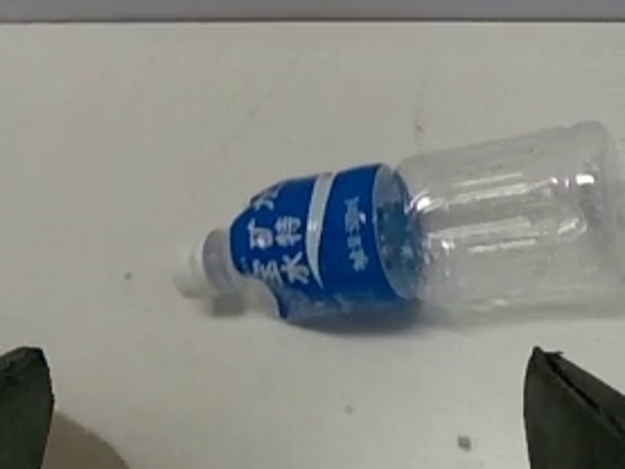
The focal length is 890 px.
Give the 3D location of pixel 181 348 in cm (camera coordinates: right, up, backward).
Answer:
(-6.6, -5.8, -44.7)

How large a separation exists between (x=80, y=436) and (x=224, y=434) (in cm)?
6.8

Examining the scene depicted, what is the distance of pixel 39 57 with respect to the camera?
58.8 centimetres

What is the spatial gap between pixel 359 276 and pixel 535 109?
131 millimetres

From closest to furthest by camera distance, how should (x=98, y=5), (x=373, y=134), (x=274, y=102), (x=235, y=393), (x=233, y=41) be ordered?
(x=235, y=393)
(x=373, y=134)
(x=274, y=102)
(x=233, y=41)
(x=98, y=5)

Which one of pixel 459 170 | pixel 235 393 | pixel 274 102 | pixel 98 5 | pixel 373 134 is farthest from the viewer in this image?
pixel 98 5

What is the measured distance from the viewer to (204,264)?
416mm

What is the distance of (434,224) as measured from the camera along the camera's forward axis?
0.38 m

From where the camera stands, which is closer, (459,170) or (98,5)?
(459,170)

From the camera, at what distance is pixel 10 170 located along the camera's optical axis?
0.55m

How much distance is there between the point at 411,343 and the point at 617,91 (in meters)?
0.15

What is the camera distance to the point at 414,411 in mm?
387

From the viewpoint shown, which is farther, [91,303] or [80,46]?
[80,46]

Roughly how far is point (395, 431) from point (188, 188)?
18.6cm

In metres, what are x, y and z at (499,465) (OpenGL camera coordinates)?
(0.078, -0.096, -0.363)

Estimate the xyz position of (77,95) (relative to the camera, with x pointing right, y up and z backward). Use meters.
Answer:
(-0.146, 0.086, -0.557)

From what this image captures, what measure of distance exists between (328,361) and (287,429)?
37mm

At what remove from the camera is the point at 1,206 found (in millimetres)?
541

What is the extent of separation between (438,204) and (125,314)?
0.19 meters

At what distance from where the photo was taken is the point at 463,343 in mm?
392

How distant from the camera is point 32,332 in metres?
0.49

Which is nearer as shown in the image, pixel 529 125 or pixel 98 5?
pixel 529 125

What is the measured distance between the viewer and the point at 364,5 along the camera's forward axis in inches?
19.02
